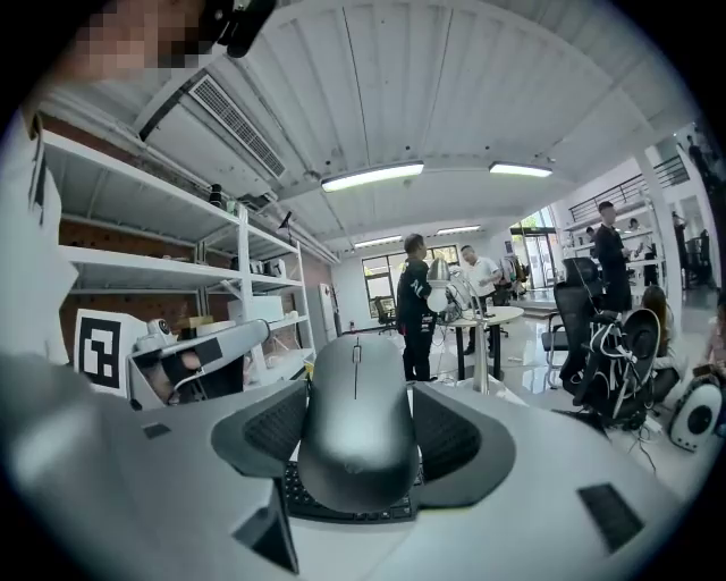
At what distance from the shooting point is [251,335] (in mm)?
158

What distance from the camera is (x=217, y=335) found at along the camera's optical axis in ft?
0.430

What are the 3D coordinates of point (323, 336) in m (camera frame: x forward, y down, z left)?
(2.993, 0.686, 0.631)

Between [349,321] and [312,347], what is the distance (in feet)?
11.386

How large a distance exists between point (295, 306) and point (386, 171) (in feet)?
8.569

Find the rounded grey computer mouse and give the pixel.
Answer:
(354,423)

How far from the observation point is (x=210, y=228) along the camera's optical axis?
1.073 meters

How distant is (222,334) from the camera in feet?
0.444

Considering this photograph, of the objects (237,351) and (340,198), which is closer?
(237,351)

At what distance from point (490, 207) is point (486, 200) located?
0.550 meters

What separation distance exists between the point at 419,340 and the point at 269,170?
7.705 ft

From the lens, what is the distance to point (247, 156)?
1245 mm

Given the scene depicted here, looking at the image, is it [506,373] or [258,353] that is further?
[506,373]

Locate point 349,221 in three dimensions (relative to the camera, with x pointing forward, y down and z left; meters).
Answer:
(3.806, -1.774, 0.218)

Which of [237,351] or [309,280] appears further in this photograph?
[309,280]

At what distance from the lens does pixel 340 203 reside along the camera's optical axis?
298.7 cm

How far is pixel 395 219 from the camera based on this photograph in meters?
3.961

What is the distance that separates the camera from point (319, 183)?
2142 millimetres
